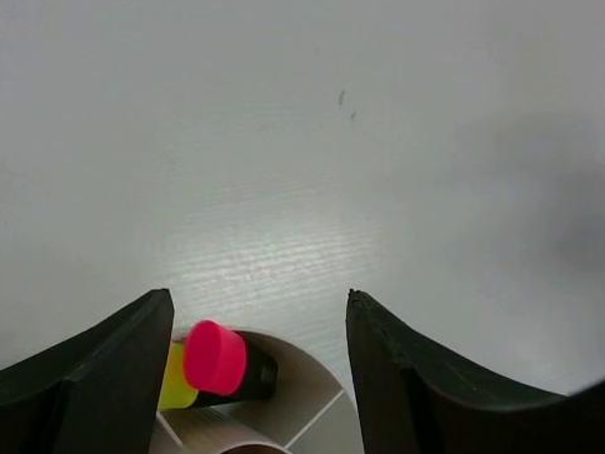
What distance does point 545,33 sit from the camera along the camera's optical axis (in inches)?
20.03

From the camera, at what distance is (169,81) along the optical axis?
317 mm

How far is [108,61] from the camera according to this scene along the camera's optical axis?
30.1 cm

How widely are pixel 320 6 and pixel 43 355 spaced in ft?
1.175

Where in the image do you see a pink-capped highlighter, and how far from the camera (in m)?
(215,358), 0.180 m

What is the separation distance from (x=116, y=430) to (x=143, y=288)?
19.7cm

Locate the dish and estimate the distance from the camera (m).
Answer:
(323,417), 0.226 m

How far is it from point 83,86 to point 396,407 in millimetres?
279

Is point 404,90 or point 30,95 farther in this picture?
point 404,90

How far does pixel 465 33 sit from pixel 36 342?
0.426 m

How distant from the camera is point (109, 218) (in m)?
0.285

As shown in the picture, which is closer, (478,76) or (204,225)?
(204,225)

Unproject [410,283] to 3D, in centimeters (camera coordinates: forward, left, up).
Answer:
(37.7, -8.2, -4.3)

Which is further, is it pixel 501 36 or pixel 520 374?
pixel 501 36

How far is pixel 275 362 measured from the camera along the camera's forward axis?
242mm

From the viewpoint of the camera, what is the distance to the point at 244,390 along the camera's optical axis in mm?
220

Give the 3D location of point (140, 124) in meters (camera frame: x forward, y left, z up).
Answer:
(0.304, 0.102, 0.064)

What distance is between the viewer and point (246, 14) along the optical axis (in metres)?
0.354

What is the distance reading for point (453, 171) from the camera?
417 millimetres
